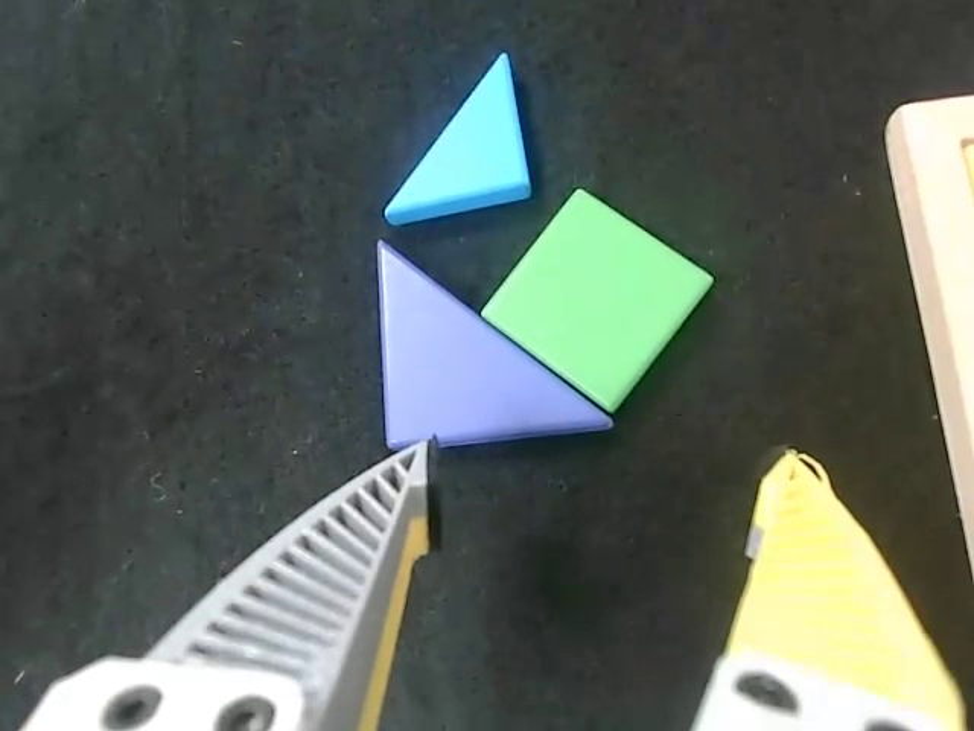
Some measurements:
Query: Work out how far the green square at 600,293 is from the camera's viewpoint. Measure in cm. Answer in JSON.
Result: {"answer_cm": 14.1}
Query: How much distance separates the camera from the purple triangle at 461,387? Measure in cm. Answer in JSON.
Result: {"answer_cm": 14.1}
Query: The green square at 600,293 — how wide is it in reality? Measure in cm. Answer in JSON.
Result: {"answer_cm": 3.4}
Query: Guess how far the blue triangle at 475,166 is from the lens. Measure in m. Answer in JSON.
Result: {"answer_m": 0.154}
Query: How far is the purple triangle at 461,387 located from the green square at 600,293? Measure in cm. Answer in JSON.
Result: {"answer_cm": 3.4}
